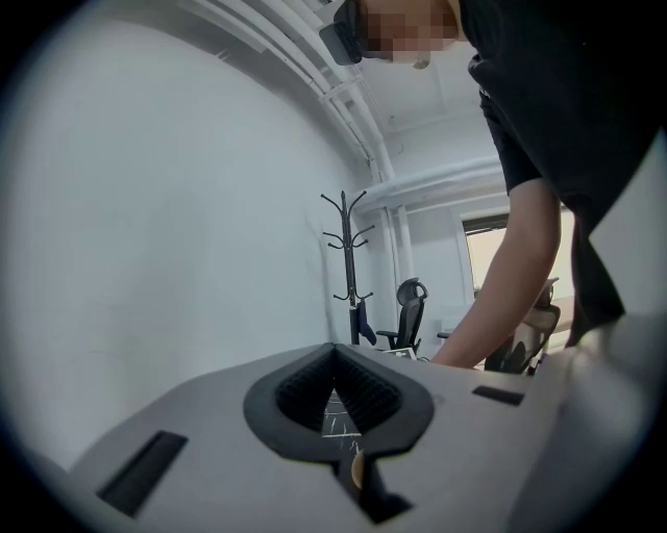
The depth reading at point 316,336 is 1.00 meters.
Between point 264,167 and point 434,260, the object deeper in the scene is point 434,260.
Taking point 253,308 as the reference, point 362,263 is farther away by 1.13 meters.
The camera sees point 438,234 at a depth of 1.61 meters.
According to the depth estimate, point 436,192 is 1.36 meters from the camera.
